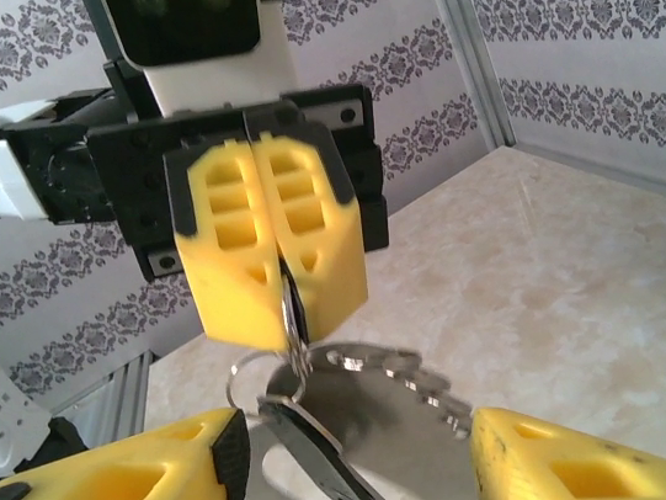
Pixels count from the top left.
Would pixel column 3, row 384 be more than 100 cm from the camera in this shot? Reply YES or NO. NO
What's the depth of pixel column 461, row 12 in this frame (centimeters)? About 75.8 cm
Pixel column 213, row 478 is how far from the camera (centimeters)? About 7.6 cm
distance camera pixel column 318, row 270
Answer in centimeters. About 12.3 cm
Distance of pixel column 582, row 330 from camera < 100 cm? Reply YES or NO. YES
